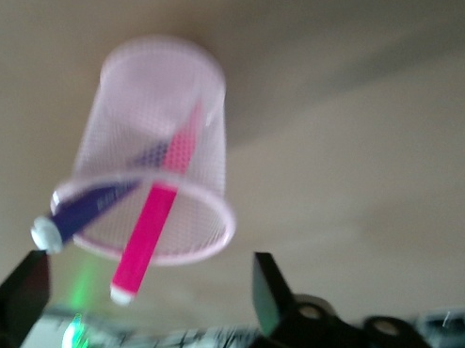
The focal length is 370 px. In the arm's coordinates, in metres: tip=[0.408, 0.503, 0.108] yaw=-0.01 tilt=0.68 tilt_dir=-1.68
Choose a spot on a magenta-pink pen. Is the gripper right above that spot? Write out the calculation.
Magenta-pink pen: at (149, 240)
Where the gripper would land: (173, 100)
Gap right in the picture ≈ -0.008 m
Gap up in the picture ≈ -0.026 m
Picture right, in the arm's axes = (cos(yaw), sin(yaw)) = (cos(-0.01), sin(-0.01)) = (1.000, -0.010)
Picture up, in the arm's axes = (-sin(yaw), cos(yaw)) = (0.010, 1.000)
Move = gap right · picture right + gap up · picture up = -0.008 · (1.000, -0.010) + (-0.026) · (0.010, 1.000) = (-0.008, -0.026) m
Target = tip + move = (0.408, 0.503) + (-0.008, -0.026) = (0.400, 0.477) m
Length of the move = √((-0.008)² + (-0.026)²) = 0.027 m
Lined up (within 0.02 m)? 0.027 ≥ 0.02, so no
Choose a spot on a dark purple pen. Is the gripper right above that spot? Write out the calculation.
Dark purple pen: at (86, 211)
Where the gripper would land: (173, 100)
Gap right in the picture ≈ -0.036 m
Gap up in the picture ≈ 0.006 m (as if seen from straight overhead; perspective puts the point's pixel below the landing spot)
Picture right, in the arm's axes = (cos(yaw), sin(yaw)) = (cos(-0.01), sin(-0.01)) = (1.000, -0.010)
Picture up, in the arm's axes = (-sin(yaw), cos(yaw)) = (0.010, 1.000)
Move = gap right · picture right + gap up · picture up = -0.036 · (1.000, -0.010) + 0.006 · (0.010, 1.000) = (-0.036, 0.006) m
Target = tip + move = (0.408, 0.503) + (-0.036, 0.006) = (0.372, 0.509) m
Length of the move = √((-0.036)² + 0.006²) = 0.036 m
Lined up (within 0.02 m)? 0.036 ≥ 0.02, so no
